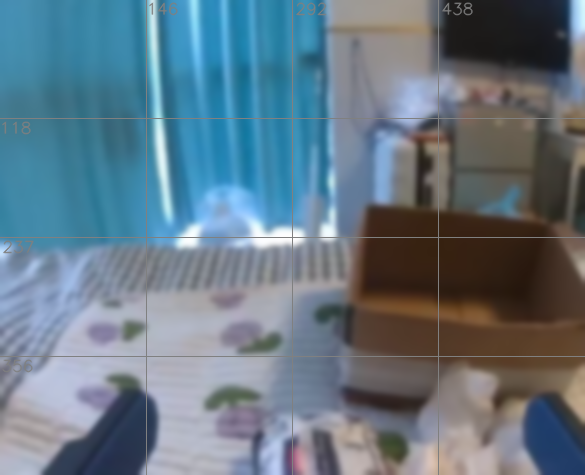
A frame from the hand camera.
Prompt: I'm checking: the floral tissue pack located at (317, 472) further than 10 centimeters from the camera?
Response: Yes

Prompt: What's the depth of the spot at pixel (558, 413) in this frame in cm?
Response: 8.1

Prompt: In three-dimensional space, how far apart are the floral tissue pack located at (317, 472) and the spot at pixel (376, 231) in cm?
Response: 29.4

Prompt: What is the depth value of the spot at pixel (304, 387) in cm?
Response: 39.2

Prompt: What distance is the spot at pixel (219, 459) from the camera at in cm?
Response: 32.4

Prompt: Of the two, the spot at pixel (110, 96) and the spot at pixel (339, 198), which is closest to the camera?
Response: spot at pixel (110, 96)

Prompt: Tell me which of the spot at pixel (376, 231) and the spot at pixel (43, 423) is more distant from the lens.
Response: spot at pixel (376, 231)

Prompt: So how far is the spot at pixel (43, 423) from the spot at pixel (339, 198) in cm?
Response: 209.0

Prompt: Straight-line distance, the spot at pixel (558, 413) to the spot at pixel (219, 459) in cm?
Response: 30.5

